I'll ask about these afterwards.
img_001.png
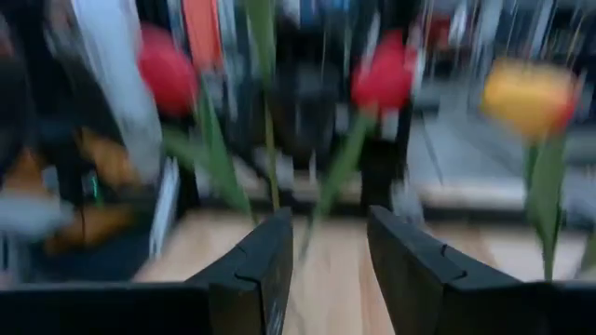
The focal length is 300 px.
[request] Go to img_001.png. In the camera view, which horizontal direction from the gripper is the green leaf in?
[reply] right
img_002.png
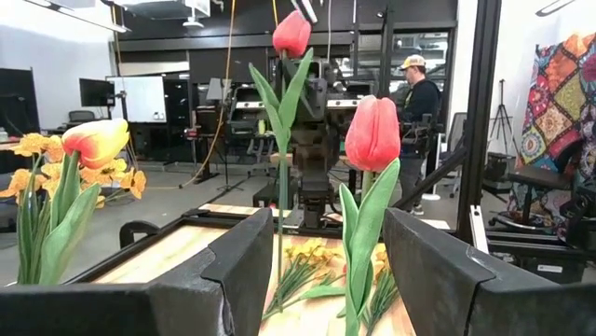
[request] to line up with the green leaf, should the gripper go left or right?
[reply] left
